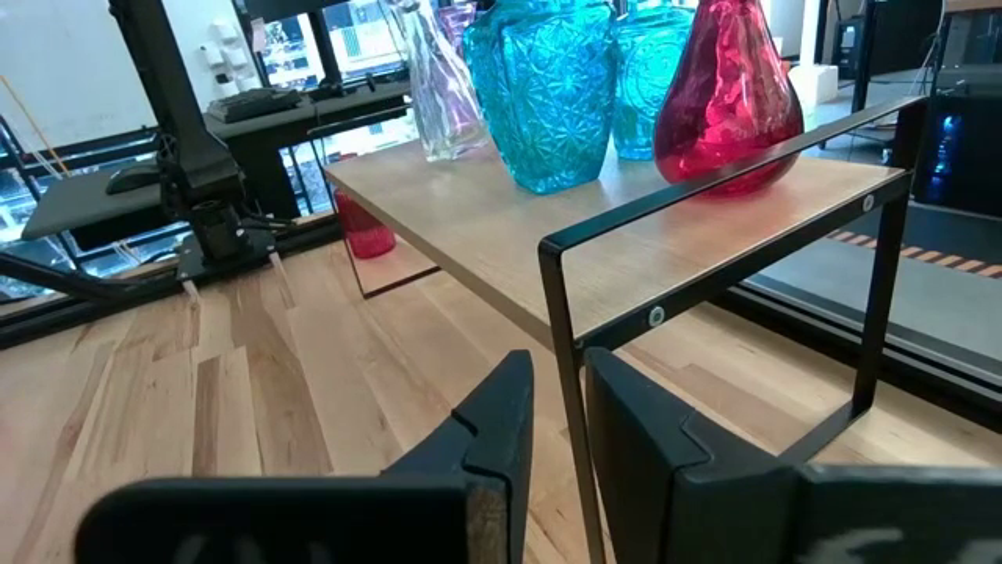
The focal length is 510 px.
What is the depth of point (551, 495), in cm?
28.8
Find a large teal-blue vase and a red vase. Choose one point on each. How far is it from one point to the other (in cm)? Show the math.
Large teal-blue vase: pixel (537, 44), depth ≈ 25.5 cm
Red vase: pixel (731, 115), depth ≈ 22.7 cm
Gap across the image ≈ 9.7 cm
Depth gap = 25.5 - 22.7 = 2.8 cm
Straight-line distance = sqrt(gap across the image^2 + depth gap^2) = sqrt(9.7^2 + 2.8^2) = 10.1 cm
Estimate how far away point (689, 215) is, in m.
0.234
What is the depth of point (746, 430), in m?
0.304
